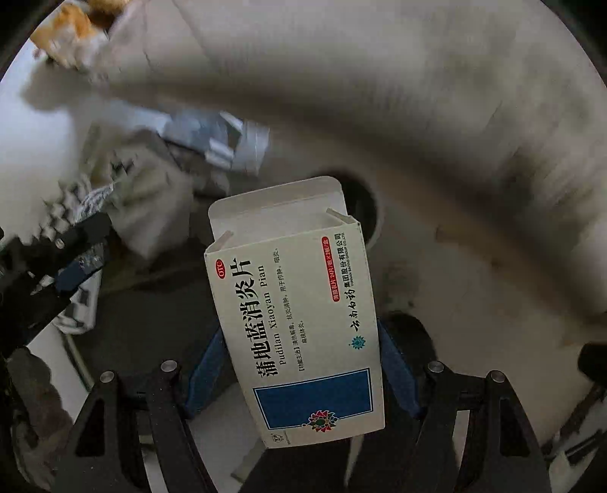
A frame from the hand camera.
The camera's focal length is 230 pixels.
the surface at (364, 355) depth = 82 millimetres.
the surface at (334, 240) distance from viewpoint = 80 millimetres.
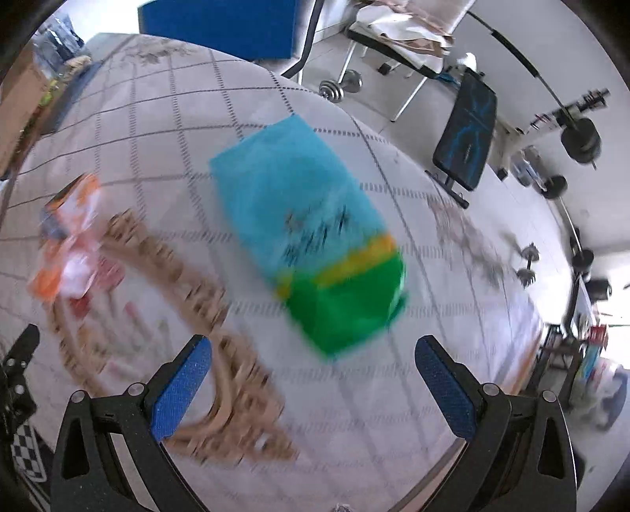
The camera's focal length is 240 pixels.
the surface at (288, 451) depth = 195 millimetres.
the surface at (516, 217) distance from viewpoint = 1212 millimetres.
